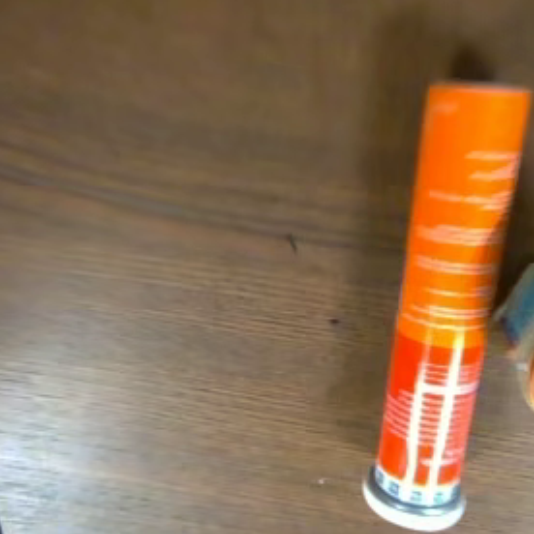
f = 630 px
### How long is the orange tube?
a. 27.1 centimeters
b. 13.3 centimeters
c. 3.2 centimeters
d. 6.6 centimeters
b

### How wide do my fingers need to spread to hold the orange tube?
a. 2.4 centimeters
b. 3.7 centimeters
a

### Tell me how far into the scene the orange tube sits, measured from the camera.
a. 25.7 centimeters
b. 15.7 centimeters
b

